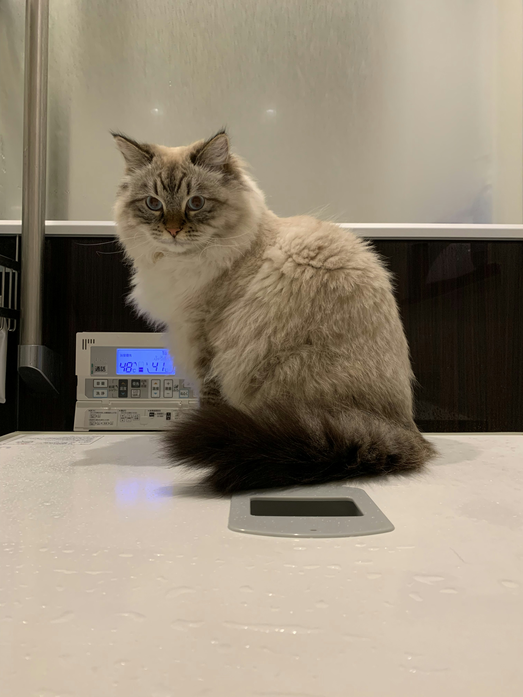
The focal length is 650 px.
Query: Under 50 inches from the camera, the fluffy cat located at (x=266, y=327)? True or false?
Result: true
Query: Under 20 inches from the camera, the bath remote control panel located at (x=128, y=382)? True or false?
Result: false
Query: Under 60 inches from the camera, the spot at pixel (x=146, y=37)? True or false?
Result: true
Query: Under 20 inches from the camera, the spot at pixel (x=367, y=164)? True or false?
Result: false
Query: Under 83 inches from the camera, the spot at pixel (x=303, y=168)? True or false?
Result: true
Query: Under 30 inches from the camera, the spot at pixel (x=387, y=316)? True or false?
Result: true
